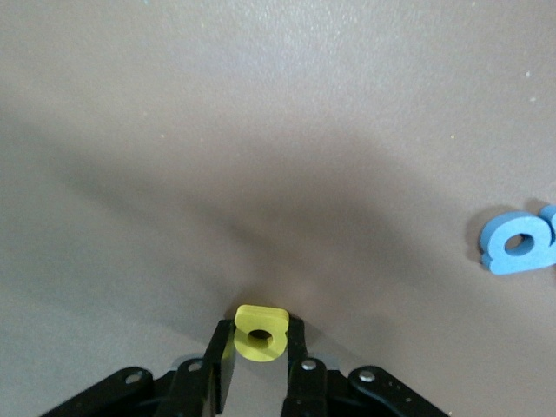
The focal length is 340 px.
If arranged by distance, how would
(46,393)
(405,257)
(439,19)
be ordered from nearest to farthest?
1. (439,19)
2. (405,257)
3. (46,393)

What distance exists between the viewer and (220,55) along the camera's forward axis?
122mm

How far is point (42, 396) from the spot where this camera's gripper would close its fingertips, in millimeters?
122

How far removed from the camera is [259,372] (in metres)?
0.16

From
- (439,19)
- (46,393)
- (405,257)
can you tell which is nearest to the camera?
(439,19)

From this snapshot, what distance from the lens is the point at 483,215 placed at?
5.27 inches

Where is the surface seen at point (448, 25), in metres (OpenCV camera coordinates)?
(0.058, -0.064, 0.115)

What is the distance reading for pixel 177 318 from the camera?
0.515ft

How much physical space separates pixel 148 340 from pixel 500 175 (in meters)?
0.17

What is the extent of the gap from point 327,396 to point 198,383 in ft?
0.13

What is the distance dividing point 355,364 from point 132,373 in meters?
0.10

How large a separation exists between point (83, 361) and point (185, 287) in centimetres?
7.2

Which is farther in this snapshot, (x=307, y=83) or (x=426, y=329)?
(x=426, y=329)

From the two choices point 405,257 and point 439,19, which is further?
point 405,257

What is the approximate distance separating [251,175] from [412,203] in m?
0.07

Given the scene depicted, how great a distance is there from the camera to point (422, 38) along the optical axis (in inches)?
4.59

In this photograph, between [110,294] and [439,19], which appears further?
[110,294]

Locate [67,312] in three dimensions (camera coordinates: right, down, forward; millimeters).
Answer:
(-102, 48, 159)

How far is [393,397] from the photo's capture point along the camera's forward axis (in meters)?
0.10

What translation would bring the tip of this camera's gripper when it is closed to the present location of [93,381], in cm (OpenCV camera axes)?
(-8.6, 2.5, 0.8)

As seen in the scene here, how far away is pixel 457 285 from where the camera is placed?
143 millimetres

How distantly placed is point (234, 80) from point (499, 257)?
123 mm

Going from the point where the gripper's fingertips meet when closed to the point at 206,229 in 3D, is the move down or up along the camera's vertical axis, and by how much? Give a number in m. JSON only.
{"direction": "up", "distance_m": 0.055}

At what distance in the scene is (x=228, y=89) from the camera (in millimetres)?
125

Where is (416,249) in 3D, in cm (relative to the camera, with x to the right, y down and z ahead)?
(5.7, 1.6, 14.0)

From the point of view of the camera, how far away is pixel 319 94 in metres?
0.12

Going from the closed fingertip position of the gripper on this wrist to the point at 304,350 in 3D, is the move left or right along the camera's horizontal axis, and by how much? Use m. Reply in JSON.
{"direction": "right", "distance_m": 0.020}
